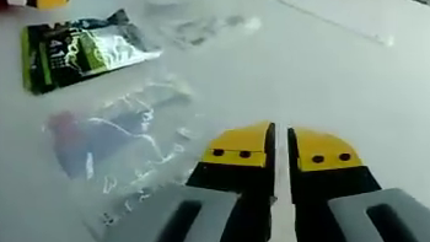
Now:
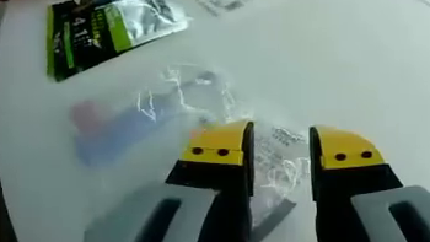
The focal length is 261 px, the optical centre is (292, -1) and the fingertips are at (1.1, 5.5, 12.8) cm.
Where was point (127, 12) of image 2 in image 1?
[100, 40]
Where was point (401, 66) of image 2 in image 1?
[358, 91]
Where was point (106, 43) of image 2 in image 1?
[82, 65]
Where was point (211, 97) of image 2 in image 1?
[186, 119]
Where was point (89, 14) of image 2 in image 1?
[64, 38]
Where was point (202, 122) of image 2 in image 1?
[178, 140]
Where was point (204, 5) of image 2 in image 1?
[171, 40]
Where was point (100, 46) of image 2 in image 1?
[76, 67]
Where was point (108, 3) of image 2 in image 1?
[82, 30]
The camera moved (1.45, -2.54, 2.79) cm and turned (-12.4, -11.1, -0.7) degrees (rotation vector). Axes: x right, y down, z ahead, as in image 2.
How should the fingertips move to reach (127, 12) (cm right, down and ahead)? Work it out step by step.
Same point in image 1: (100, 40)
Lens distortion: too large to triangulate
Depth by eye ≈ 24.1 cm
Right of the camera ≈ -17.9 cm
Down from the camera ≈ 1.4 cm
Offset = (right, down, depth) − fingertips = (-17.9, 1.4, 24.1) − (1.1, 5.5, 12.8) = (-19.0, -4.1, 11.3) cm
If I closed now, would that point be between the fingertips? no
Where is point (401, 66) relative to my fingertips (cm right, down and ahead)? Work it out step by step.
Same point in image 1: (358, 91)
Lens distortion: significant, but it mostly cancels in the depth
Without the rotation = (358, 91) rotated by (12.4, 11.1, 0.7) degrees = (409, 36)
Disparity in y = 36 − 66 = -30 px
Pixels from centre = 36 − (-1) = 37 px
Depth = (focal length × move down − pixels from centre × move ahead) / disparity = (261 × (-2.54) − 37 × 2.79) / (-30) = (-662.94 − 103.23) / (-30) = -766.17 / (-30) = 25.5 cm
Right of the camera ≈ 11.6 cm
Down from the camera ≈ 7.1 cm
Offset = (right, down, depth) − fingertips = (11.6, 7.1, 25.5) − (1.1, 5.5, 12.8) = (10.5, 1.6, 12.7) cm
If I closed now, would that point be between the fingertips? no
